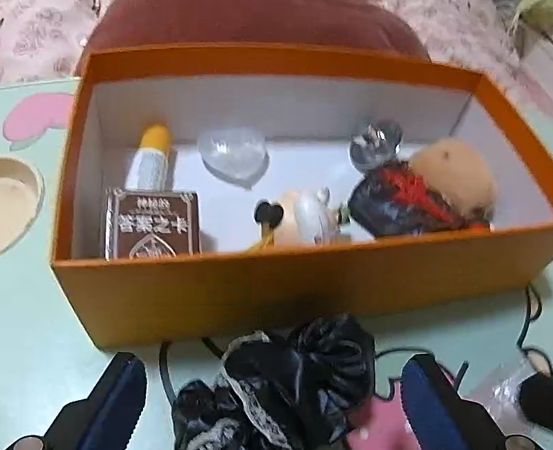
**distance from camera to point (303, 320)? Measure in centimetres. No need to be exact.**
19 centimetres

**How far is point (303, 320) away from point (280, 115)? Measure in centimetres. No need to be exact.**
14 centimetres

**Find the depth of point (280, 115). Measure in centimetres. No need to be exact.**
27 centimetres

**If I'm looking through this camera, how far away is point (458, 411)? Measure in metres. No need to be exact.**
0.08 metres

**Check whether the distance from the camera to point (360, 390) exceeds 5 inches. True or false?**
true

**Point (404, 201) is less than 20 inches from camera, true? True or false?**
true

